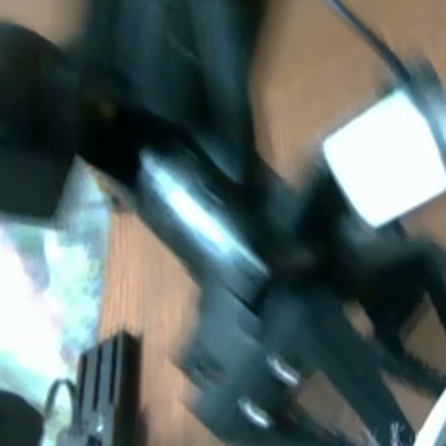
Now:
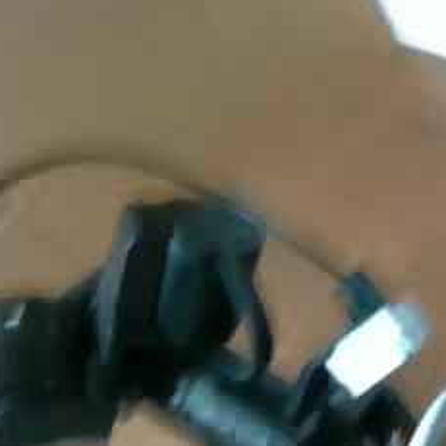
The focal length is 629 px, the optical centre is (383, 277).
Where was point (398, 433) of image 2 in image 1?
[432, 302]
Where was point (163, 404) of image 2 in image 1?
[131, 184]
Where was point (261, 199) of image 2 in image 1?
[391, 49]
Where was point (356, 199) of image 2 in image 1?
out of view
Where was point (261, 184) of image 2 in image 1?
[396, 32]
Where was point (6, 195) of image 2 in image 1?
out of view
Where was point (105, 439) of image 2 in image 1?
[47, 207]
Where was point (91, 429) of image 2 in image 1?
[29, 189]
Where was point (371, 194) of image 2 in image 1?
out of view
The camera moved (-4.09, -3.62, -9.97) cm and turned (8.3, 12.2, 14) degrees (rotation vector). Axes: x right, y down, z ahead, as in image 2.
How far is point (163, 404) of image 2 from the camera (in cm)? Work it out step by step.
Same point in image 1: (131, 184)
Lens distortion: small
Without the rotation = (131, 184) rotated by (-8.3, -12.2, -14) degrees = (-45, 358)
Parallax in x = -45 − 163 = -208 px
Pixels from centre = -45 − 383 = -428 px
Depth = (focal length × move right − pixels from centre × move ahead) / parallax = (629 × (-4.09) − (-428) × (-9.97)) / (-208) = (-2572.61 − 4267.16) / (-208) = -6839.77 / (-208) = 32.9 cm
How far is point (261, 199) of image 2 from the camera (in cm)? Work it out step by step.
Same point in image 1: (391, 49)
Lens distortion: small
Without the rotation = (391, 49) rotated by (-8.3, -12.2, -14) degrees = (214, 163)
Parallax in x = 214 − 261 = -47 px
Pixels from centre = 214 − 383 = -169 px
Depth = (focal length × move right − pixels from centre × move ahead) / parallax = (629 × (-4.09) − (-169) × (-9.97)) / (-47) = (-2572.61 − 1684.93) / (-47) = -4257.54 / (-47) = 90.6 cm
